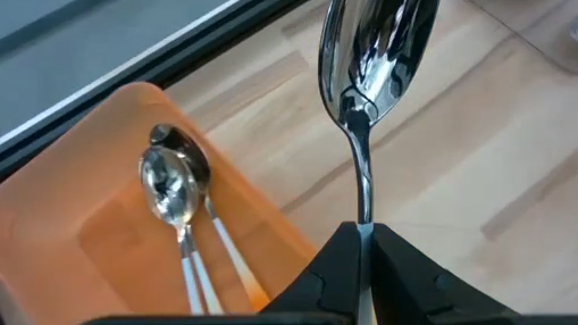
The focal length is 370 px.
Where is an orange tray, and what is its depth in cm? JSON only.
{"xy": [75, 244], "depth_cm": 26.1}
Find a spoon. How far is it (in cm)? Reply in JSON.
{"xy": [169, 183], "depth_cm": 24.5}
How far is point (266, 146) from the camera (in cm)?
27.6
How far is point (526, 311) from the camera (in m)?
0.241
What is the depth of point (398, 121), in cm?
27.9
